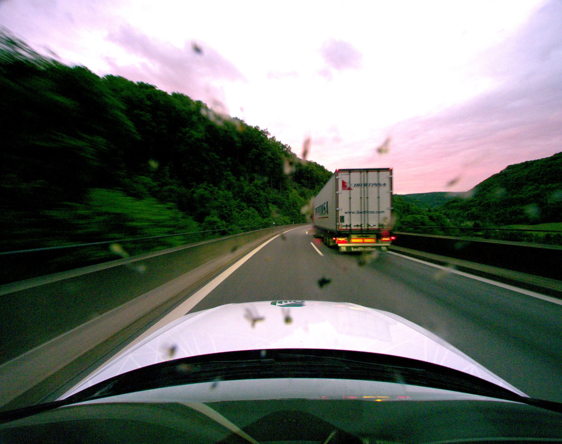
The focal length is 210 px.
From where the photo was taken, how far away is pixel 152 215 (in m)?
16.0

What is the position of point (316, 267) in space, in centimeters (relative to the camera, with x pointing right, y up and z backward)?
(104, -154, -700)

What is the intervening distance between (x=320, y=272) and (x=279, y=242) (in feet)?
30.7

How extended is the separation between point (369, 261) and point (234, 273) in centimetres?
541

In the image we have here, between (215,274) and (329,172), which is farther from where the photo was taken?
(329,172)

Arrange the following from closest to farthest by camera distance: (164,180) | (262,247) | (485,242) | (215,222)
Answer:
(485,242)
(262,247)
(215,222)
(164,180)

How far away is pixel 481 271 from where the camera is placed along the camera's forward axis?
5812 millimetres

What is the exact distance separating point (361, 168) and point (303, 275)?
5.35 metres

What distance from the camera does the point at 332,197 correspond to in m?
10.6

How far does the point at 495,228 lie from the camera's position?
6.28 metres

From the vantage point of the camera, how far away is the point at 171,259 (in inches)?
204

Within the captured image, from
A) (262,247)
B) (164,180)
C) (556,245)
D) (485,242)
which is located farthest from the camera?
(164,180)

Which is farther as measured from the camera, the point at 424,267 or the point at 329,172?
the point at 329,172

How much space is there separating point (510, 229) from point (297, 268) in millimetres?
6095

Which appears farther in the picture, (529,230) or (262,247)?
(262,247)

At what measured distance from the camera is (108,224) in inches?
488

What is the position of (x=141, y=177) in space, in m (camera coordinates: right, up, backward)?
(-44.93, 13.42, -65.63)

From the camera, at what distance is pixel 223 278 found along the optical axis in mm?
5723

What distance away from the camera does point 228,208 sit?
73581 mm

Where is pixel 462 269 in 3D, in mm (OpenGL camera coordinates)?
(5450, -1484, -6469)

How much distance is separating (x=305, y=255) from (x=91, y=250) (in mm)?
11556

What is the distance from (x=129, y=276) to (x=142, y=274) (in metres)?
0.37

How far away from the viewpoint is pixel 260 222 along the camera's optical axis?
70194 millimetres
